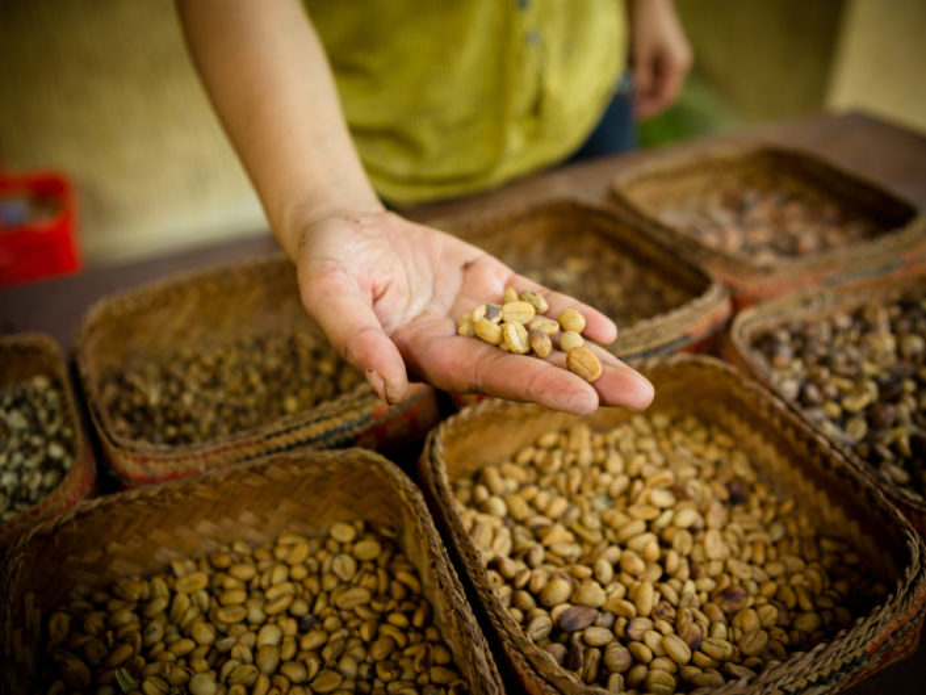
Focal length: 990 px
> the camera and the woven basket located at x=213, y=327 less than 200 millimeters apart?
no
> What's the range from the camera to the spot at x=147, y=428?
528 millimeters, roughly.
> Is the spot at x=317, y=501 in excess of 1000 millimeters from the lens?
no
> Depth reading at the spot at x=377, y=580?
Maybe 459 millimeters.
